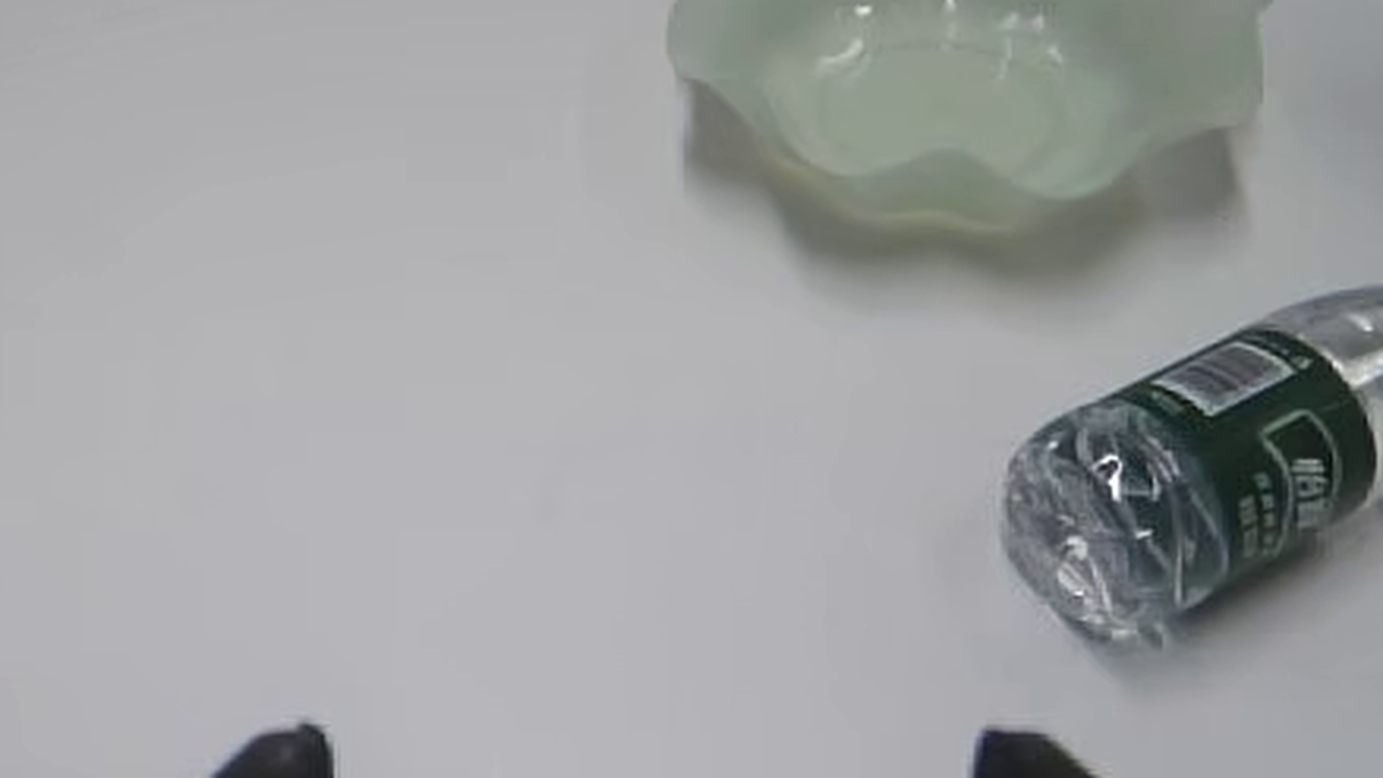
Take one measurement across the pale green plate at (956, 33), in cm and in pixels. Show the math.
Real size ≈ 20.0 cm
Edges: (670, 32), (1259, 44)
Size in the image = √((1259 − 670)² + (44 − 32)²) = 589 px
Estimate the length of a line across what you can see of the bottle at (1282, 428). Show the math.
Real size ≈ 5.5 cm
Edges: (1227, 337), (1337, 517)
Size in the image = √((1337 − 1227)² + (517 − 337)²) = 211 px
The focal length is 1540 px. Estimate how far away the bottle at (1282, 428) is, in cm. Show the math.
Depth = focal length × real size ÷ size in the image = 1540 × 5.5 ÷ 211 = 40.1 cm
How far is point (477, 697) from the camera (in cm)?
41.6
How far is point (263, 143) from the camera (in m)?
0.587
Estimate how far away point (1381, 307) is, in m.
0.435
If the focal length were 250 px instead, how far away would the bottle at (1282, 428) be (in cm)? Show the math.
Depth = focal length × real size ÷ size in the image = 250 × 5.5 ÷ 211 = 6.5 cm
